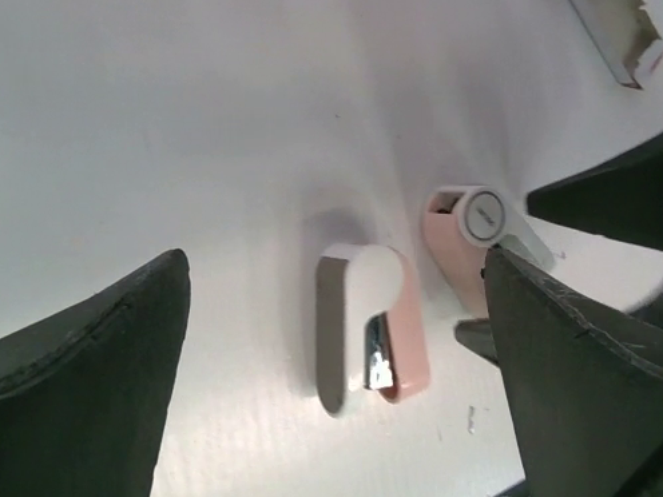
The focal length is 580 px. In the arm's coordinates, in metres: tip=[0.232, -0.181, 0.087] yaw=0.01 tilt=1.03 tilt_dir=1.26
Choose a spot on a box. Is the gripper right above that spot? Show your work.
Box: at (618, 6)
Spot straight below the gripper: (244, 255)
Offset right in the image ≈ 0.211 m
Offset up in the image ≈ 0.135 m
Image right, in the arm's axes = (cos(yaw), sin(yaw)) = (cos(0.01), sin(0.01)) = (1.000, 0.010)
Image up, in the arm's axes = (-sin(yaw), cos(yaw)) = (-0.010, 1.000)
Move = offset right * image right + offset up * image up = 0.211 * (1.000, 0.010) + 0.135 * (-0.010, 1.000) = (0.210, 0.137) m
Goal = tip + move = (0.232, -0.181) + (0.210, 0.137) = (0.442, -0.044) m
Distance to move = sqrt(0.210^2 + 0.137^2) = 0.251 m
Lined up (within 0.02 m)? 0.251 >= 0.02, so no
